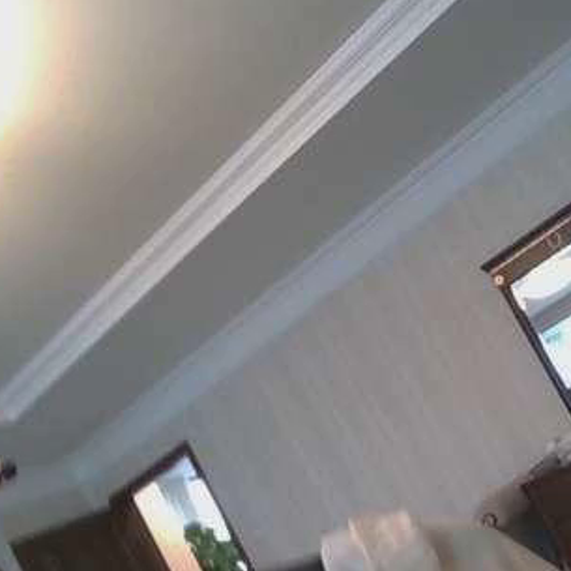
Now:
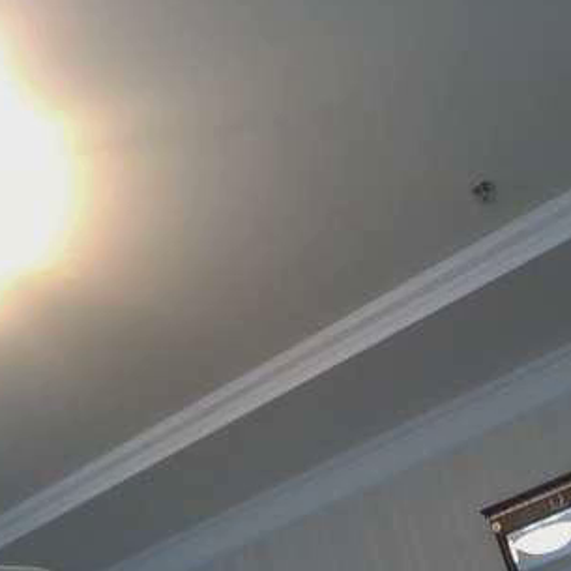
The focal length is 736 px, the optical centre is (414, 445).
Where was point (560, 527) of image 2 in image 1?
[562, 265]
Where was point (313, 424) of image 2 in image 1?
[293, 214]
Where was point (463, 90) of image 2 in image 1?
out of view
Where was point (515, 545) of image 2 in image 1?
[520, 294]
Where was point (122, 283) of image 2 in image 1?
[55, 107]
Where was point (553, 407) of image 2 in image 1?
[535, 140]
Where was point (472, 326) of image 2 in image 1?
[435, 68]
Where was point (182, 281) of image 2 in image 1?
[116, 89]
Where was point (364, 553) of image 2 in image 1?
[374, 333]
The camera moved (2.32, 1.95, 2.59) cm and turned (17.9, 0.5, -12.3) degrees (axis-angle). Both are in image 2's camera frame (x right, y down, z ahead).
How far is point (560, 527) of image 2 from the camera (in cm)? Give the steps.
Same point in image 1: (562, 265)
Lens distortion: small
Without the rotation = (562, 265) rotated by (-17.9, -0.5, 12.3) degrees = (562, 531)
Disparity in y = 531 - 527 = 4 px, too small to triangulate
Depth by eye: about 351.4 cm
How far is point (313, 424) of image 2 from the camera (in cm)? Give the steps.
Same point in image 1: (293, 214)
Lens distortion: small
Without the rotation = (293, 214) rotated by (-17.9, -0.5, 12.3) degrees = (318, 429)
Disparity in x = 318 - 313 = 5 px, too small to triangulate
Depth by eye: about 359.0 cm
